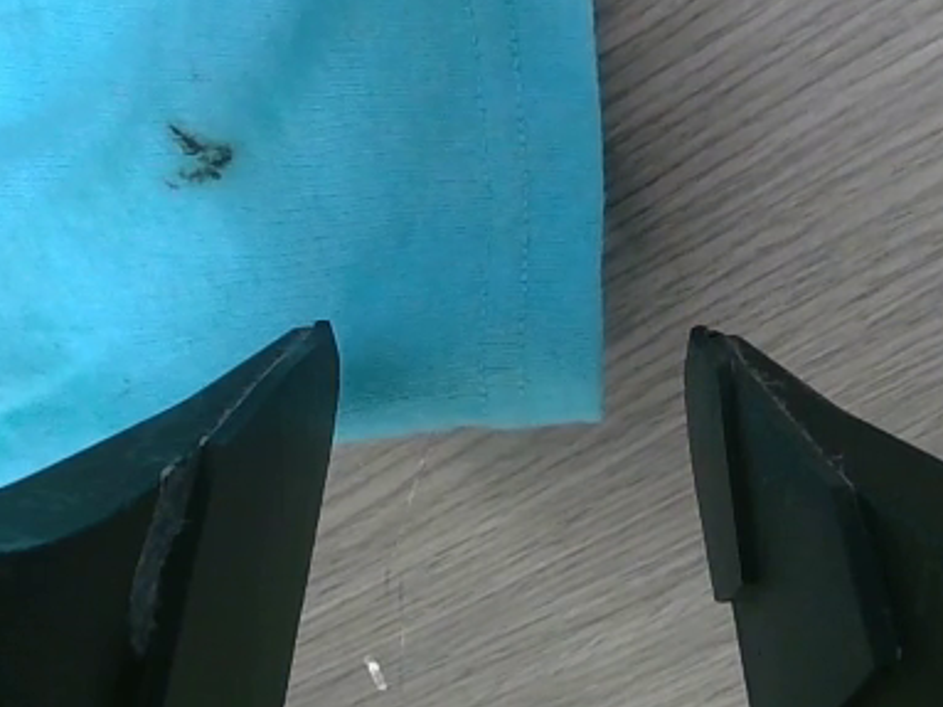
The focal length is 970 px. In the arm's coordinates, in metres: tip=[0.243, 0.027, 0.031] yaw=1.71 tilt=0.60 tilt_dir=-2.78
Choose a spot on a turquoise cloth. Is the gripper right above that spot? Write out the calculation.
Turquoise cloth: at (168, 6)
Spot straight below the gripper: (527, 320)
Error right in the image ≈ -0.058 m
Error up in the image ≈ 0.050 m
Image right, in the arm's axes = (cos(yaw), sin(yaw)) = (cos(1.71), sin(1.71)) = (-0.139, 0.990)
Image up, in the arm's axes = (-sin(yaw), cos(yaw)) = (-0.990, -0.139)
Move = error right × image right + error up × image up = -0.058 × (-0.139, 0.990) + 0.050 × (-0.990, -0.139) = (-0.041, -0.064) m
Target = tip + move = (0.243, 0.027) + (-0.041, -0.064) = (0.202, -0.037) m
Length of the move = √((-0.041)² + (-0.064)²) = 0.076 m
Lined up (within 0.02 m)? 0.076 ≥ 0.02, so no
